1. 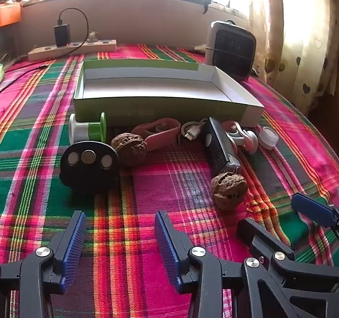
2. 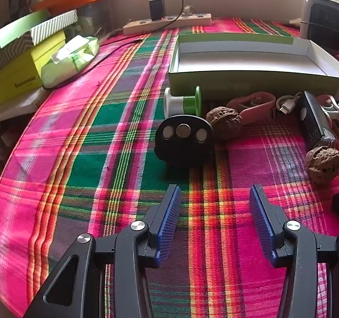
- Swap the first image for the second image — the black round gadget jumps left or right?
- Right.
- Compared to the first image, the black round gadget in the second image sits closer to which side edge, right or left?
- Right.
